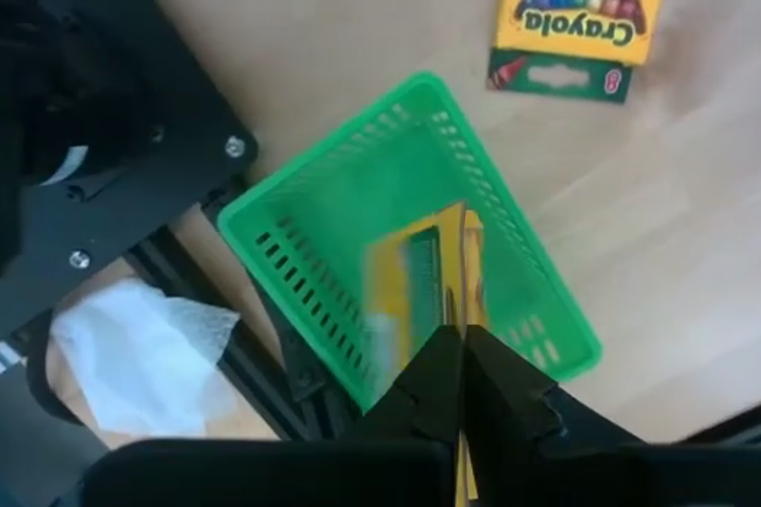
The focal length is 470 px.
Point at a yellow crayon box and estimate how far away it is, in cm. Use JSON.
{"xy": [600, 29], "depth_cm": 21.5}
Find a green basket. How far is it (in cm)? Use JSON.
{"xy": [400, 164], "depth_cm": 24.6}
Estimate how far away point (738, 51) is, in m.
0.226
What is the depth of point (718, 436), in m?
0.301
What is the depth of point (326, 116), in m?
0.241
